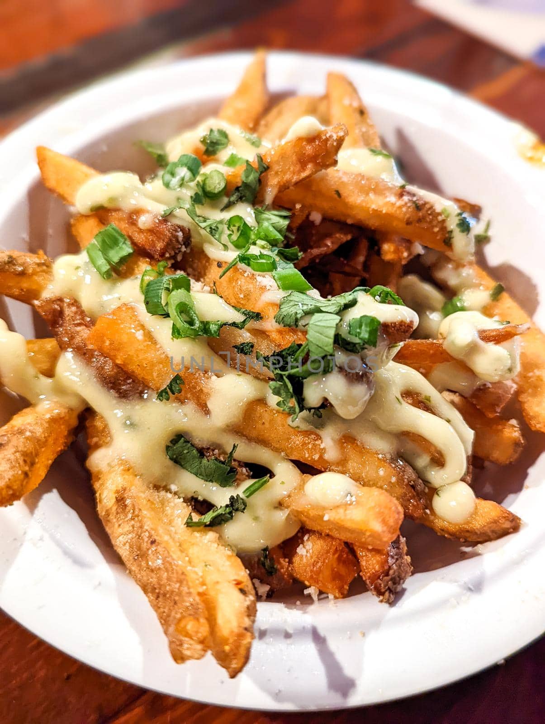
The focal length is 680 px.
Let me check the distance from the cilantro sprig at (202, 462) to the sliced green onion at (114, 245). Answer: Straight line: 6.7 cm.
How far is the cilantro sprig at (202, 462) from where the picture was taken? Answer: Its depth is about 17.9 cm.
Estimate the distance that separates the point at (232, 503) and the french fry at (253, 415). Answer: It's about 2.4 cm.
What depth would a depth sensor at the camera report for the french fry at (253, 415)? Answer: 17.6 cm from the camera.
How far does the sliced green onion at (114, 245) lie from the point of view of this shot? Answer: 19.4 cm.
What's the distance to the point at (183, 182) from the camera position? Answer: It's 20.6 cm away.
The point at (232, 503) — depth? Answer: 17.7 cm from the camera.
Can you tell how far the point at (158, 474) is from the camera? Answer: I'd estimate 17.9 cm.
